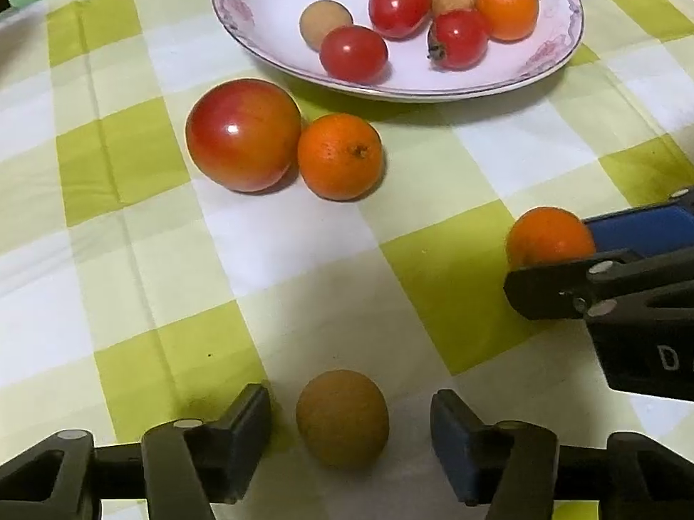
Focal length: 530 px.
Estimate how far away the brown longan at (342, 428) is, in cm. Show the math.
Physical span ≈ 3.0 cm
Endpoints: (342, 370), (342, 471)
Span in the image = 471 − 370 = 101 px
Distance = focal length × physical span / span in the image = 530 × 3.0 / 101 = 15.7 cm
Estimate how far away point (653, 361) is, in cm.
9.8
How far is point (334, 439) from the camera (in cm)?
14.9
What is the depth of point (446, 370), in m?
0.18
